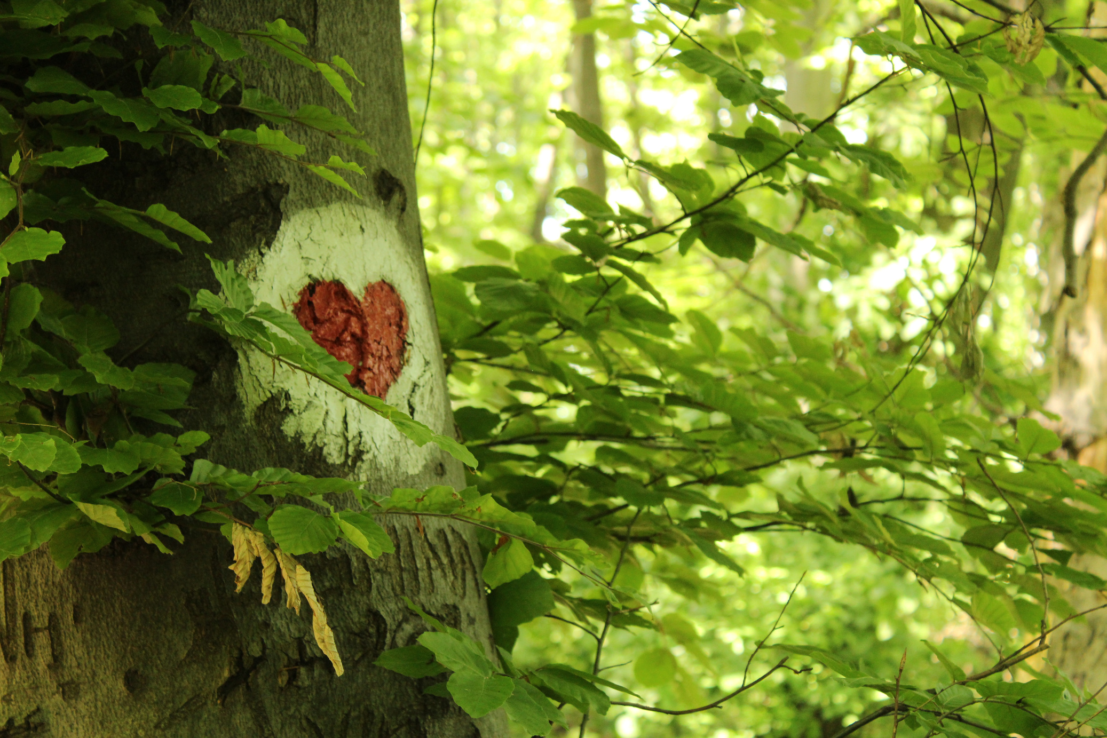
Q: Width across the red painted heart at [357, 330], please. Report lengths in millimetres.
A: 90 mm.
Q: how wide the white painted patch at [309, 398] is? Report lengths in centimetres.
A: 14.0 cm.
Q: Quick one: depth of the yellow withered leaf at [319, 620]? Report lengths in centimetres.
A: 58.4 cm.
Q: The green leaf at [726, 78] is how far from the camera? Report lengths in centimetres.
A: 74.7 cm.
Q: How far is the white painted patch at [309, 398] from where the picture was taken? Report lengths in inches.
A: 26.1 in.
